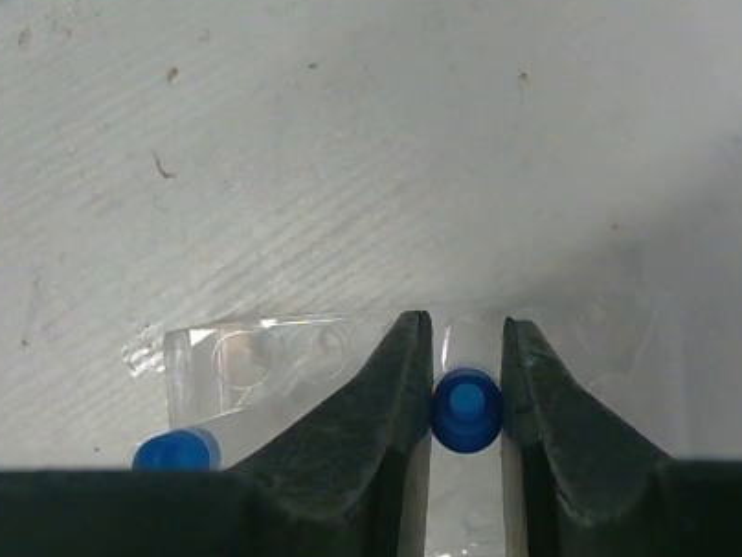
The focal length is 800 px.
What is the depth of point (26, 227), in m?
0.236
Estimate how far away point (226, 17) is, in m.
0.241
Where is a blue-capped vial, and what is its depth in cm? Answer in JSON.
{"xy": [469, 407], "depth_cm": 12.0}
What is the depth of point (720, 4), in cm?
24.6
